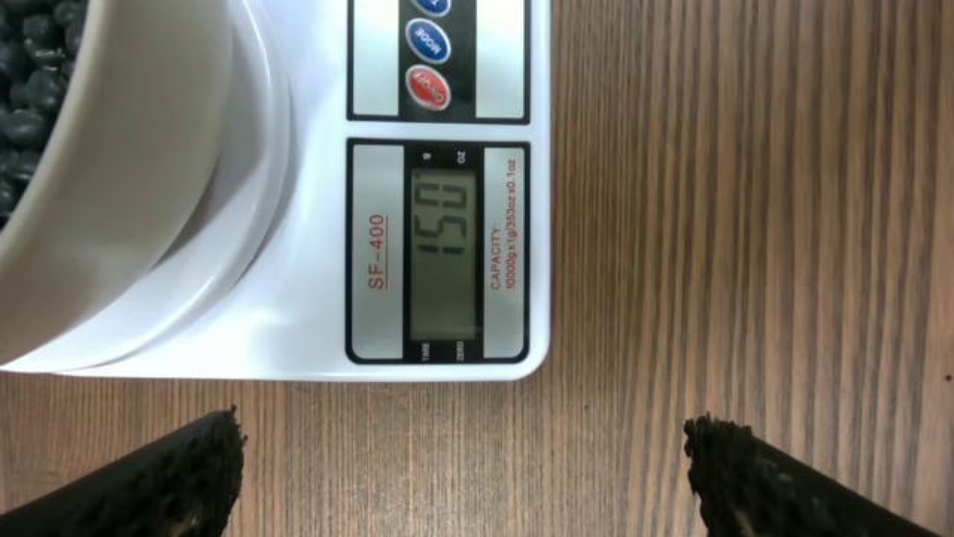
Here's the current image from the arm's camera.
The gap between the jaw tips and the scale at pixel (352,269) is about 7.1 cm.
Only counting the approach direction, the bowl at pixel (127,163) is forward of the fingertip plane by 0.6 cm.
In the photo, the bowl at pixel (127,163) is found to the left of the gripper.
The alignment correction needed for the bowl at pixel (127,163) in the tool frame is 5.6 cm left and 5.4 cm up.
